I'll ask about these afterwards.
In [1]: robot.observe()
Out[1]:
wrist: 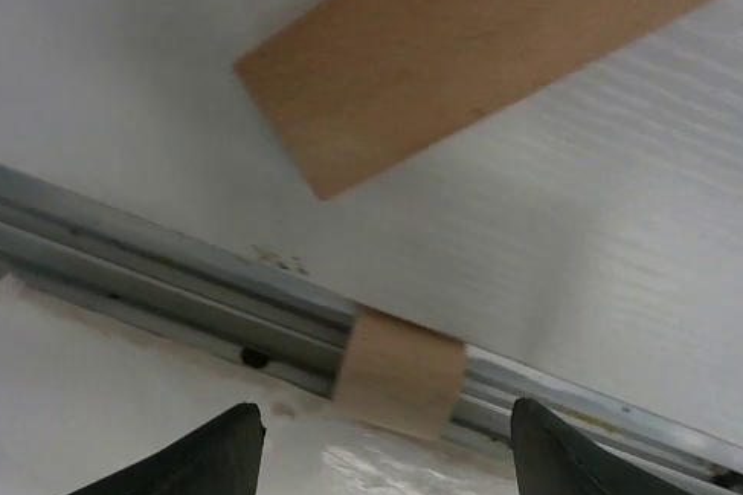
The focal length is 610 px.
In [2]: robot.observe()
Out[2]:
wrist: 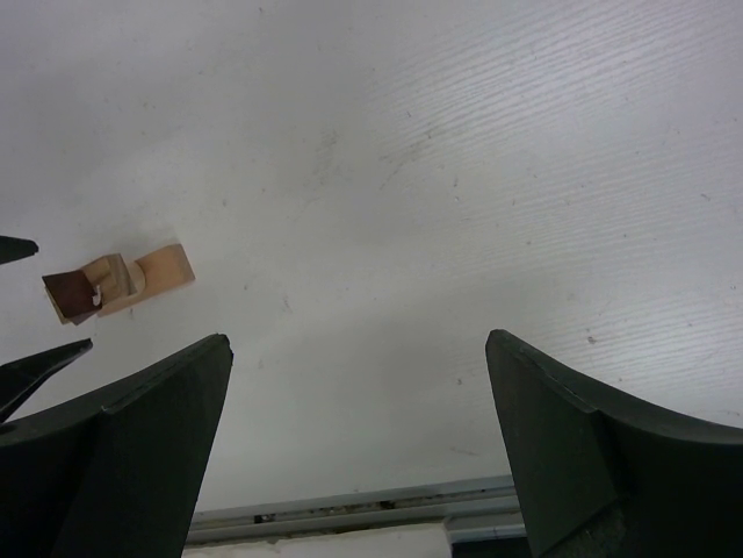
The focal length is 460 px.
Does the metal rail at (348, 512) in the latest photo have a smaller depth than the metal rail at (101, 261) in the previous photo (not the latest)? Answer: no
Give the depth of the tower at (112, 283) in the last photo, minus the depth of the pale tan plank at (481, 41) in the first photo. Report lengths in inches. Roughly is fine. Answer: 8
